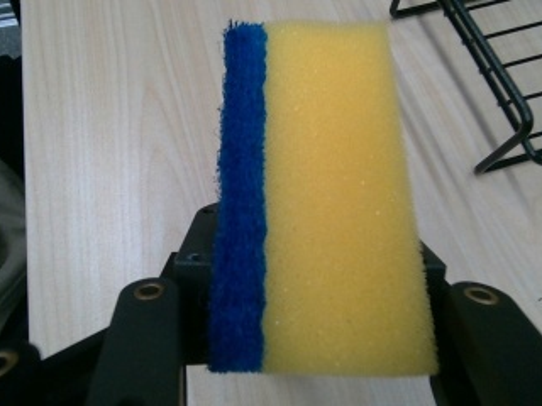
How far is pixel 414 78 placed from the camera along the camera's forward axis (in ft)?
0.685

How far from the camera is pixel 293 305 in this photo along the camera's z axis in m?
0.064

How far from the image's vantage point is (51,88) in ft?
0.663

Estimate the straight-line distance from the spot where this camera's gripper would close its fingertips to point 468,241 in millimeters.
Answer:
110

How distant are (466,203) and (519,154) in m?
0.042

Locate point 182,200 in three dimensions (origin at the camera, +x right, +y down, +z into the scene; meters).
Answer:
(-0.044, -0.001, 0.181)

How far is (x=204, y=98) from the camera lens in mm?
202

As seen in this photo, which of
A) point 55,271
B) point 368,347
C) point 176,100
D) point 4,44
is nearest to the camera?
point 368,347

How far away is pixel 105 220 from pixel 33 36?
13.3cm

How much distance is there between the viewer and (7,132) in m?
0.291

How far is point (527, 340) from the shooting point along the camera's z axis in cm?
6.0

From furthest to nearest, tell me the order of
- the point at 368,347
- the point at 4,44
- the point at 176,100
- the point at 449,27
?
the point at 4,44 → the point at 449,27 → the point at 176,100 → the point at 368,347

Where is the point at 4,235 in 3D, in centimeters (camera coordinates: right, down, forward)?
(-19.7, 2.4, 26.2)

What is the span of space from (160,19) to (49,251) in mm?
150

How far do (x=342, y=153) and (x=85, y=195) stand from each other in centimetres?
15.2

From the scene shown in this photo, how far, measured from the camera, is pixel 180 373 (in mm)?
53

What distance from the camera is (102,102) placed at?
0.655 feet

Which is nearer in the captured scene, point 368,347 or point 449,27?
point 368,347

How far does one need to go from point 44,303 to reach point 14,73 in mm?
256

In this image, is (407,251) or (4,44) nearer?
(407,251)

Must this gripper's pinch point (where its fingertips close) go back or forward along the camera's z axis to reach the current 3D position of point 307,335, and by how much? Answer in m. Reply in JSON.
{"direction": "back", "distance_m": 0.050}

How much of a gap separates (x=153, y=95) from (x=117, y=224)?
0.076 metres

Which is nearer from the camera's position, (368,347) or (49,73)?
(368,347)

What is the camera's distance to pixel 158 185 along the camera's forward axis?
183 mm

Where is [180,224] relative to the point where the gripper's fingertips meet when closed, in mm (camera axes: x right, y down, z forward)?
(-48, 4, 64)

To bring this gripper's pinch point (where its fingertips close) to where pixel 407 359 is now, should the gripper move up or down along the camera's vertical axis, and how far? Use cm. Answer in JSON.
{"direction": "down", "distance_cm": 2.0}

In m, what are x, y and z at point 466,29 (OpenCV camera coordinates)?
(0.088, -0.078, 0.168)
